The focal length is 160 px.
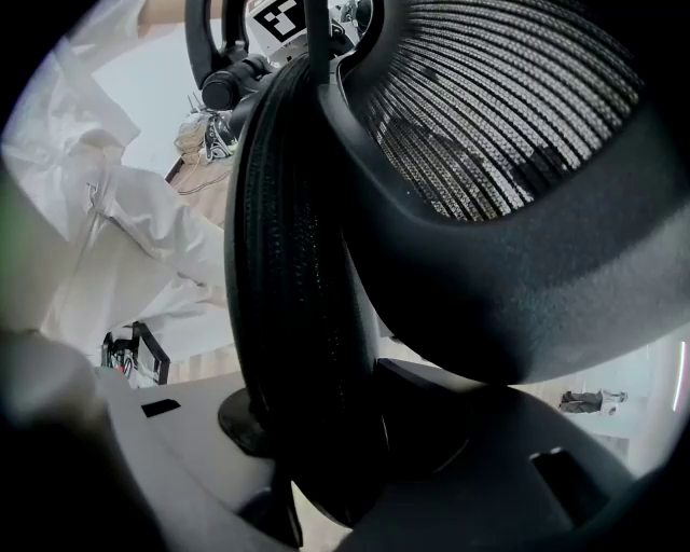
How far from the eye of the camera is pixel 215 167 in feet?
3.78

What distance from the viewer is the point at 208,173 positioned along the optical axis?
1.13m

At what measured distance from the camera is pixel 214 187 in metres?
1.10
